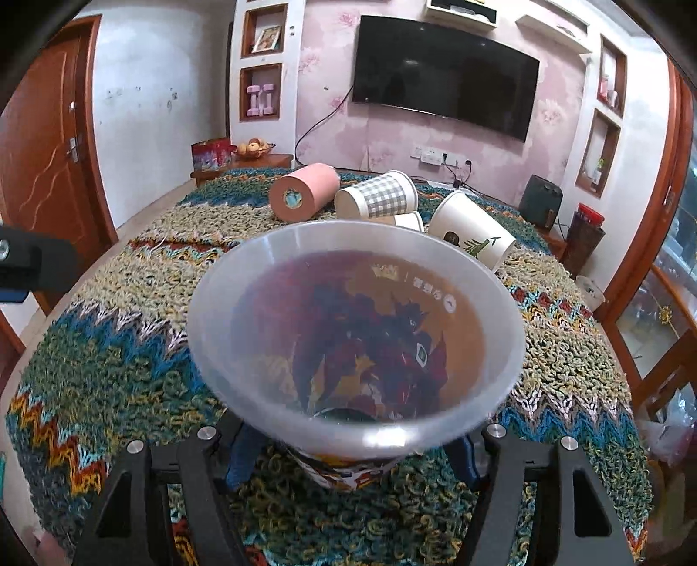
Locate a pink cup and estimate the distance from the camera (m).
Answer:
(303, 192), 0.295 m

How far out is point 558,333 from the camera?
0.217m

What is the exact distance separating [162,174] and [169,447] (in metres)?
2.747

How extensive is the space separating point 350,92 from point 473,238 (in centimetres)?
153.6

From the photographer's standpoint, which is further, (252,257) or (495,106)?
(495,106)

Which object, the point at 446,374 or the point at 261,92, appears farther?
the point at 261,92

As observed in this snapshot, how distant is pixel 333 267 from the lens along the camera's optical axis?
4.21 inches

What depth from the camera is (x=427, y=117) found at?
1253 mm

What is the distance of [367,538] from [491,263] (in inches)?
10.33

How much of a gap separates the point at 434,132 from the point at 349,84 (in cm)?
58.4

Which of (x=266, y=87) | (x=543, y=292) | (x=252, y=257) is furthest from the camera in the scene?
(x=266, y=87)

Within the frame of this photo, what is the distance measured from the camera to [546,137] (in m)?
1.118

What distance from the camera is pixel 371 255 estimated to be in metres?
0.106

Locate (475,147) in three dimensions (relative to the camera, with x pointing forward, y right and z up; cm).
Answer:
(131.3, 74.9, 97.9)

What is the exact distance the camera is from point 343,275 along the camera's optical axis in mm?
110

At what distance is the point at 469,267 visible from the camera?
0.088 metres

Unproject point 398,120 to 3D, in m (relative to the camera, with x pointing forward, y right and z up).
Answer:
(1.297, 0.270, 1.105)

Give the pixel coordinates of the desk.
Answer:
[109,357]

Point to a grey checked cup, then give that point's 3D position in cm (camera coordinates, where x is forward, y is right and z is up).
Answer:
[377,196], at (28.8, 2.8, 12.6)

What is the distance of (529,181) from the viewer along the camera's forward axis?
1238 millimetres
